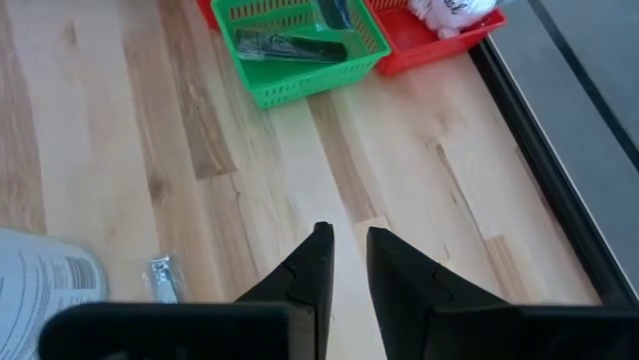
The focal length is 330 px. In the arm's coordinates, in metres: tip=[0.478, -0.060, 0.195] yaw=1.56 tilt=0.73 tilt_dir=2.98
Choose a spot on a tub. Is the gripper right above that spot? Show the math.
Tub: at (45, 275)
Spot straight below the gripper: (301, 280)
Offset right in the picture ≈ -0.166 m
Offset up in the picture ≈ -0.005 m
Picture right, in the arm's axes = (cos(yaw), sin(yaw)) = (cos(1.56), sin(1.56)) = (0.011, 1.000)
Picture up, in the arm's axes = (-sin(yaw), cos(yaw)) = (-1.000, 0.011)
Move = offset right * picture right + offset up * picture up = -0.166 * (0.011, 1.000) + (-0.005) * (-1.000, 0.011) = (0.003, -0.166) m
New position = tip + move = (0.478, -0.060) + (0.003, -0.166) = (0.481, -0.226) m
Distance to move = sqrt(0.003^2 + (-0.166)^2) = 0.166 m
Lined up (within 0.02 m)? 0.166 >= 0.02, so no
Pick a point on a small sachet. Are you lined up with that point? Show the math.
Small sachet: at (163, 278)
Spot straight below the gripper: (301, 280)
Offset right in the picture ≈ -0.121 m
Offset up in the picture ≈ 0.000 m
Picture right, in the arm's axes = (cos(yaw), sin(yaw)) = (cos(1.56), sin(1.56)) = (0.011, 1.000)
Picture up, in the arm's axes = (-sin(yaw), cos(yaw)) = (-1.000, 0.011)
Move = offset right * picture right + offset up * picture up = -0.121 * (0.011, 1.000) + 0.000 * (-1.000, 0.011) = (-0.001, -0.121) m
New position = tip + move = (0.478, -0.060) + (-0.001, -0.121) = (0.477, -0.181) m
Distance to move = sqrt((-0.001)^2 + (-0.121)^2) = 0.121 m
Lined up (within 0.02 m)? 0.121 >= 0.02, so no
